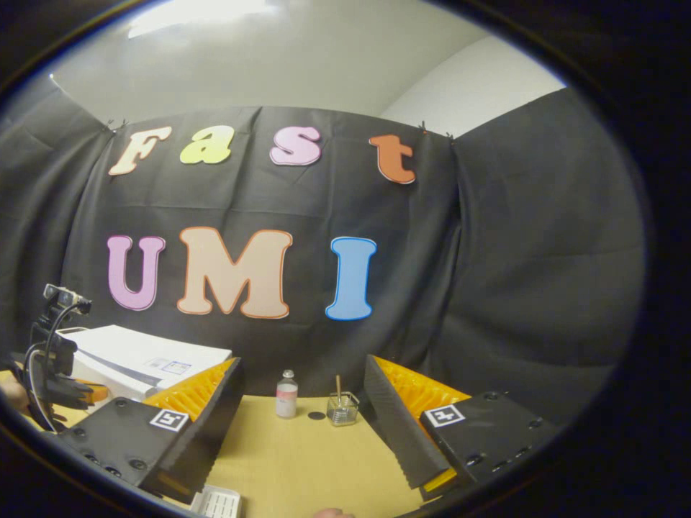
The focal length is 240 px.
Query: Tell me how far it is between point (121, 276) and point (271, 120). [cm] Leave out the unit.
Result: 90.5
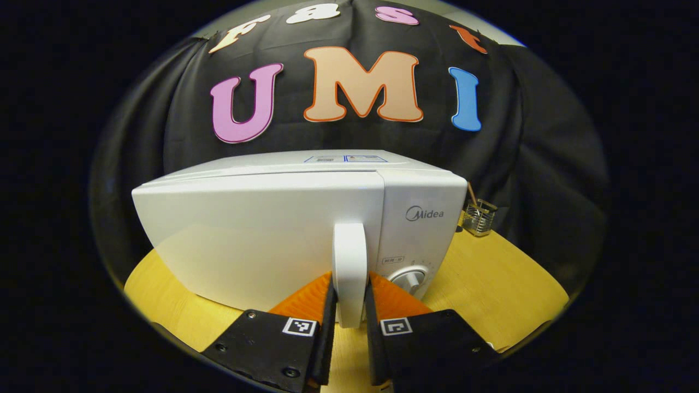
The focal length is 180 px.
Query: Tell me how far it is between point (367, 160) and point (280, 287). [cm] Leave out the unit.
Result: 17.1
